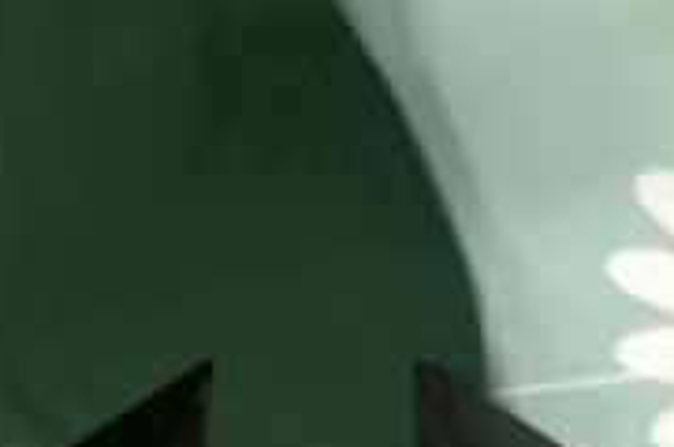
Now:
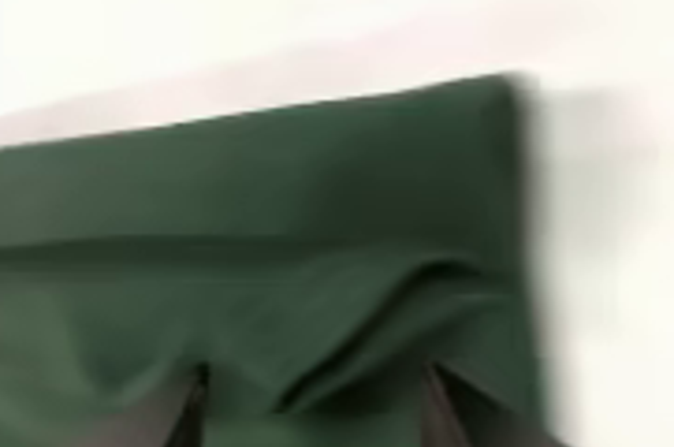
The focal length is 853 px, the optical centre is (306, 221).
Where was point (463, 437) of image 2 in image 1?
on the gripper
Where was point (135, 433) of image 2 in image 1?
on the gripper
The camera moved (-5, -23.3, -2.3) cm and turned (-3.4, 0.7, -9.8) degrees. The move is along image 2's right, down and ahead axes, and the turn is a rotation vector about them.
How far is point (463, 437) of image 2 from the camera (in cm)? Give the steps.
Same point in image 1: it moves with the camera, so can't triangulate
Depth by eye ≈ 15.9 cm
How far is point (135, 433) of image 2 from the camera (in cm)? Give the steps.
Same point in image 1: it moves with the camera, so can't triangulate
Depth by eye ≈ 14.9 cm
